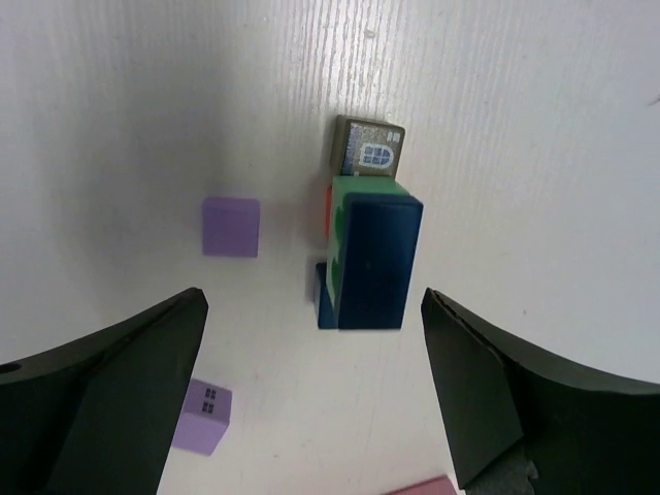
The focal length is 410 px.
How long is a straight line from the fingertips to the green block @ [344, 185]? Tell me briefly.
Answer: The fingertips are 5.7 cm from the green block @ [344, 185].
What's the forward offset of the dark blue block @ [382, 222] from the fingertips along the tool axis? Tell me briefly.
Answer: 3.0 cm along the approach axis.
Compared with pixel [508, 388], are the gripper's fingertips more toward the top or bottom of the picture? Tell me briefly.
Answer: The gripper's fingertips are nearer the top of the picture than pixel [508, 388].
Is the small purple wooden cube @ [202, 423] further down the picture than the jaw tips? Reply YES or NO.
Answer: YES.
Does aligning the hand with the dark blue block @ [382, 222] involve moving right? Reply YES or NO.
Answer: YES.
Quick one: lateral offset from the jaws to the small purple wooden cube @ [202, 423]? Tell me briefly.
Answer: For the small purple wooden cube @ [202, 423]: 7.1 cm to the left.
